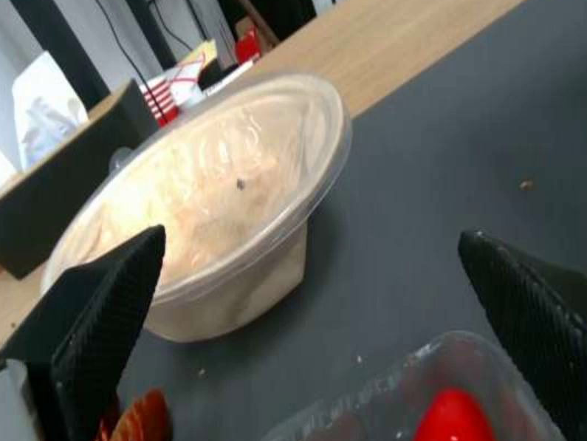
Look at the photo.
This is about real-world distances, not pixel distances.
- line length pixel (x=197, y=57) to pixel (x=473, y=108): 93.1cm
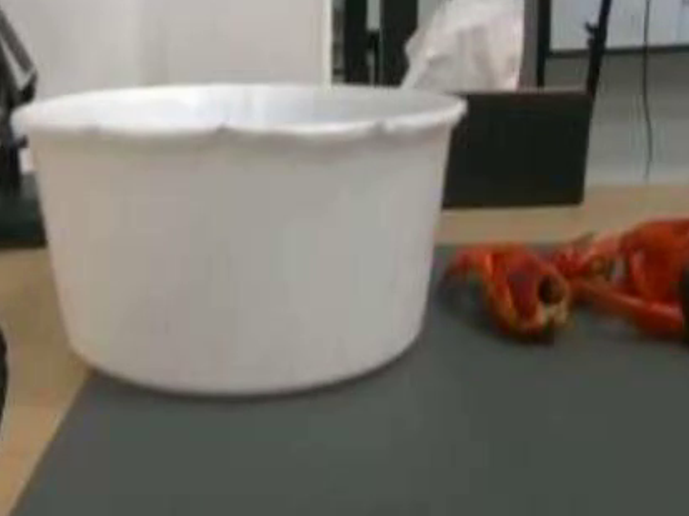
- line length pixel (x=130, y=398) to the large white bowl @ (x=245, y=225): 7.9cm
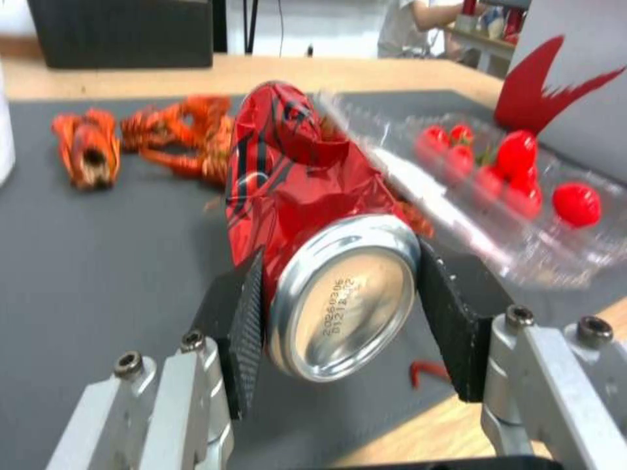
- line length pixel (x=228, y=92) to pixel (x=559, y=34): 42.0cm
